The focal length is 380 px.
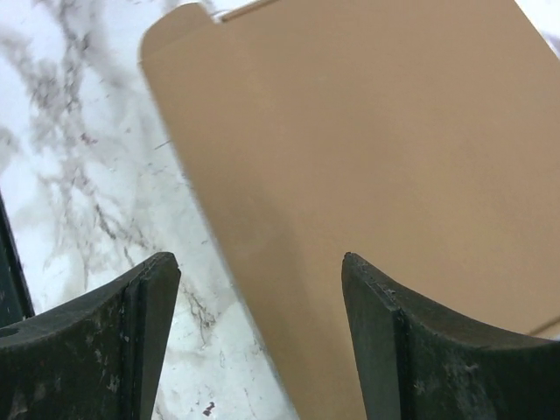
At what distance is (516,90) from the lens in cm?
23.4

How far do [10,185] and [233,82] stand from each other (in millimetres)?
195

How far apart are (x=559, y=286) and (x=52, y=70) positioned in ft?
1.274

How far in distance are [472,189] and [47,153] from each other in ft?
0.995

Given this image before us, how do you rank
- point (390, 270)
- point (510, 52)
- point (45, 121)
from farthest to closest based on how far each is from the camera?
point (45, 121) → point (510, 52) → point (390, 270)

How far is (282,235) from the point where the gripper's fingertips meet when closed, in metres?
0.068

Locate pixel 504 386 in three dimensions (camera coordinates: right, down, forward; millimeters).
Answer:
(29, 23, 50)

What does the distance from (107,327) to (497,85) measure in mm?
251

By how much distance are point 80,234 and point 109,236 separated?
23 mm

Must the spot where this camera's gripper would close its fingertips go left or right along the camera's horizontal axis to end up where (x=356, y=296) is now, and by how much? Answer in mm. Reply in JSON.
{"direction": "right", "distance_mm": 33}

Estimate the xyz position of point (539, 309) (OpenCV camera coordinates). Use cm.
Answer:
(14.0, 5.4, 20.6)

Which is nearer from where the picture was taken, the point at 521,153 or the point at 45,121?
the point at 521,153

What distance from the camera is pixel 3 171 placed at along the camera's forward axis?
28.8 cm

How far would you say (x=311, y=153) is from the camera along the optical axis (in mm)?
226

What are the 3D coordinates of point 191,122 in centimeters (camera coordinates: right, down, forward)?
(-5.5, -5.4, 23.3)

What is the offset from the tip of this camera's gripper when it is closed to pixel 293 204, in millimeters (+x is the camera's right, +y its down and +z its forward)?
(16, -23, 70)

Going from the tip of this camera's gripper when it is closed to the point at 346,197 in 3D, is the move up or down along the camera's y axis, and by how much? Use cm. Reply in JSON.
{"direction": "up", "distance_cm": 2.7}

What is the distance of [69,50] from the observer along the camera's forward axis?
0.312 m

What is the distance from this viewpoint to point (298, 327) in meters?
0.204

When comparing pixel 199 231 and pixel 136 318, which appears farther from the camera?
pixel 199 231

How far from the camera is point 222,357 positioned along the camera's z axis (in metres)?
0.259

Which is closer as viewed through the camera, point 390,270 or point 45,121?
point 390,270

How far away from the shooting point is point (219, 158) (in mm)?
227

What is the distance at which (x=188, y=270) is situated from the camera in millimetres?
272

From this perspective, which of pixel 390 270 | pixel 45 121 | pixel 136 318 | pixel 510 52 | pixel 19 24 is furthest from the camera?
pixel 19 24

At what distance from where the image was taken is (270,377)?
0.256 meters

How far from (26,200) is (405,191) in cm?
27.3
